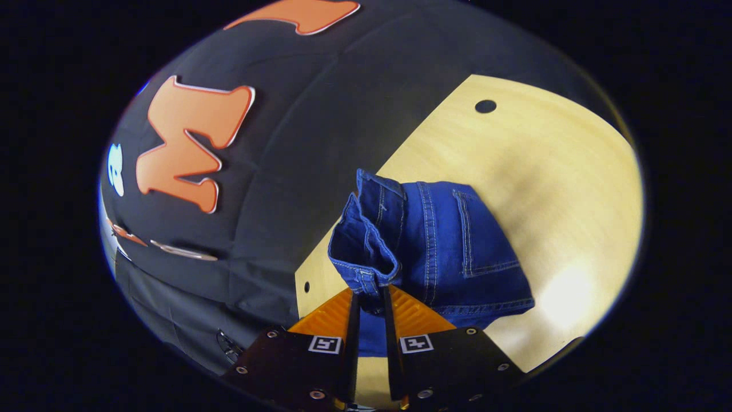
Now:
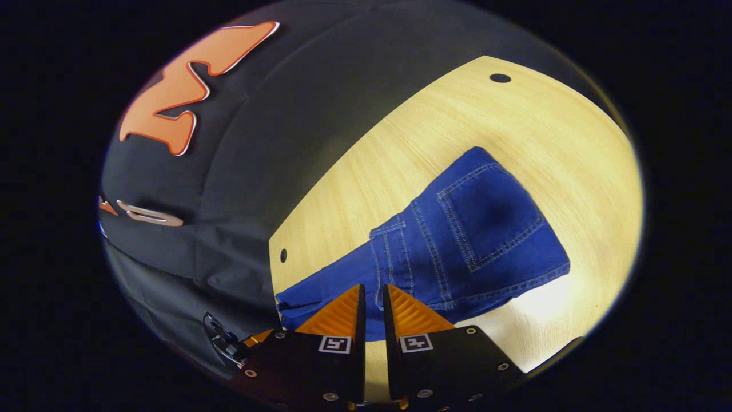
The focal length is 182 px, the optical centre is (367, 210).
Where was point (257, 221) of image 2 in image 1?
[284, 259]
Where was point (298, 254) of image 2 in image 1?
[319, 287]
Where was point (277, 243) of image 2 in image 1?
[301, 276]
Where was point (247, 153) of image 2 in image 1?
[268, 209]
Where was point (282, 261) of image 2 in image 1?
[306, 291]
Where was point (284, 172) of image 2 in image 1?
[302, 222]
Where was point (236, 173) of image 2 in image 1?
[261, 224]
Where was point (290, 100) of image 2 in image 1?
[295, 167]
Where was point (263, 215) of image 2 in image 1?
[288, 254]
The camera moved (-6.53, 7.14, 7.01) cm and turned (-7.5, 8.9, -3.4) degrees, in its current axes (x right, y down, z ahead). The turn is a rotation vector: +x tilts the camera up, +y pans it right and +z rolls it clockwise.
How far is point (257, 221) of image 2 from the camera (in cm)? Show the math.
Same point in image 1: (284, 259)
Lens distortion: too large to triangulate
Depth ~ 55.1 cm
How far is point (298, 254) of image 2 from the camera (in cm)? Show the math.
Same point in image 1: (319, 287)
Lens distortion: too large to triangulate
Depth ~ 49.1 cm
